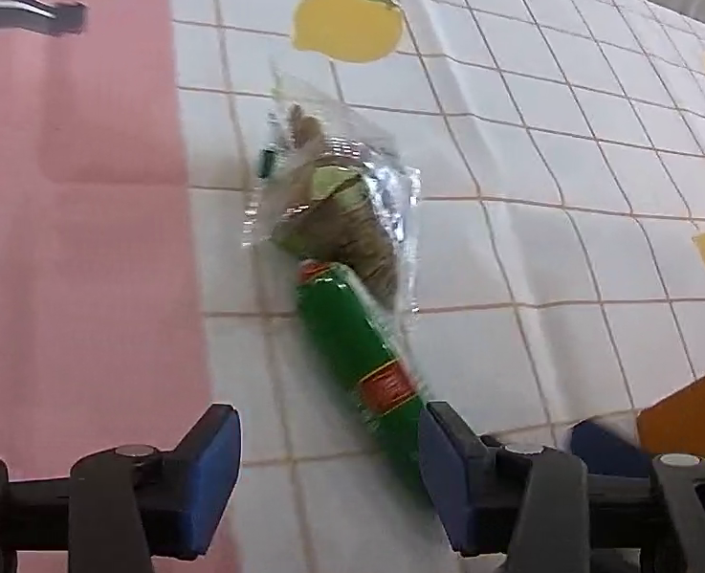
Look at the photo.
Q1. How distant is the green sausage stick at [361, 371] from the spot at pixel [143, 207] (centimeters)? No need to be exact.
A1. 9

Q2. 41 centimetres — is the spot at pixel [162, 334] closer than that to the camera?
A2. Yep

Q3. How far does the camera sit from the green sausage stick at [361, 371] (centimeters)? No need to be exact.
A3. 21

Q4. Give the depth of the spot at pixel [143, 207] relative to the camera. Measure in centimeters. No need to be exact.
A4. 23

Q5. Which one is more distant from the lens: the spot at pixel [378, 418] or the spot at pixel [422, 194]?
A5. spot at pixel [422, 194]

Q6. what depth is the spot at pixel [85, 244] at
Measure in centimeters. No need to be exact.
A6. 21

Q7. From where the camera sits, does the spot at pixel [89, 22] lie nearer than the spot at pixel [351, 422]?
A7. Nope

